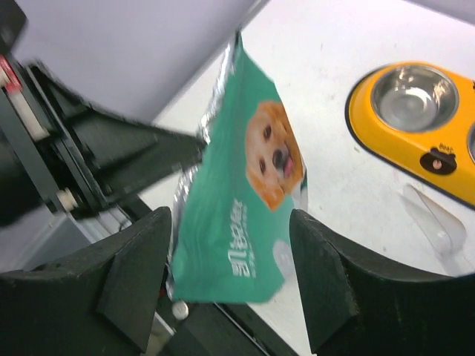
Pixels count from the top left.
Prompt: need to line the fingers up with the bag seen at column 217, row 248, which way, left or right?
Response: Left.

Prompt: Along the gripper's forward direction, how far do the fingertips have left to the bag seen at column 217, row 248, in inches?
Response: 0.5 inches.

